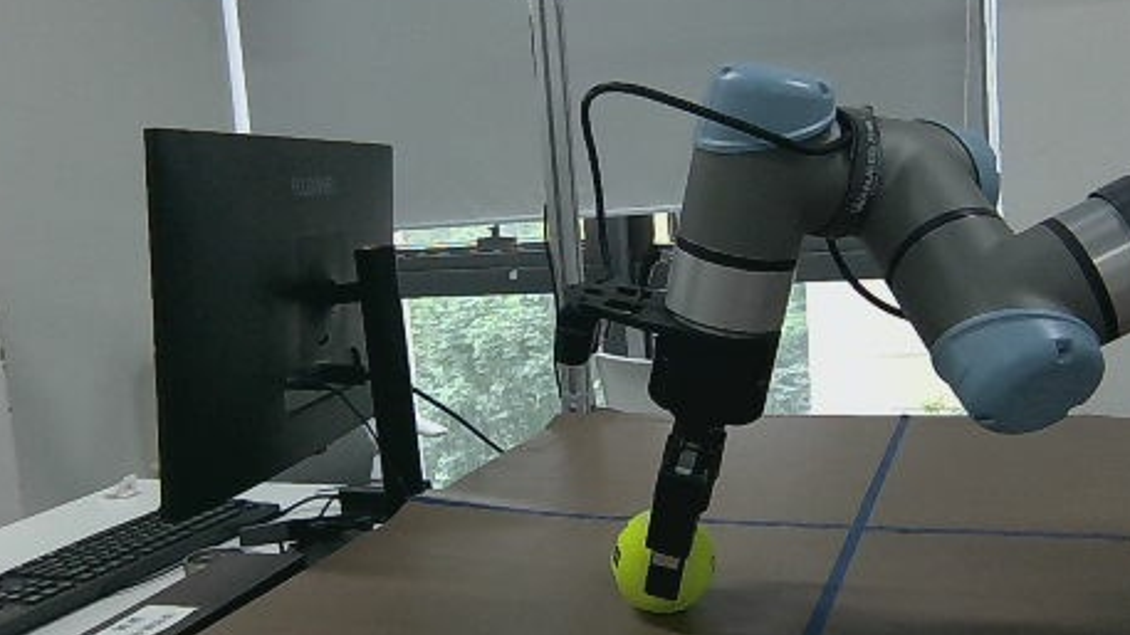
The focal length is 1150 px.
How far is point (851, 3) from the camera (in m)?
2.350
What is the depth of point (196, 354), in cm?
93.9
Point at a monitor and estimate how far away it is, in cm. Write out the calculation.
Pixel: (275, 287)
Edge pixels: (278, 136), (291, 465)
Apparent span = sqrt((291 - 278)**2 + (465 - 136)**2) = 329 px
Physical span ~ 31.2 cm
Distance = focal length * physical span / apparent span = 1150 * 31.2 / 329 = 109.1 cm
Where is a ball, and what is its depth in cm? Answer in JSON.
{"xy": [634, 554], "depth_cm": 74.0}
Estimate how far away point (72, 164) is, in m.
2.217
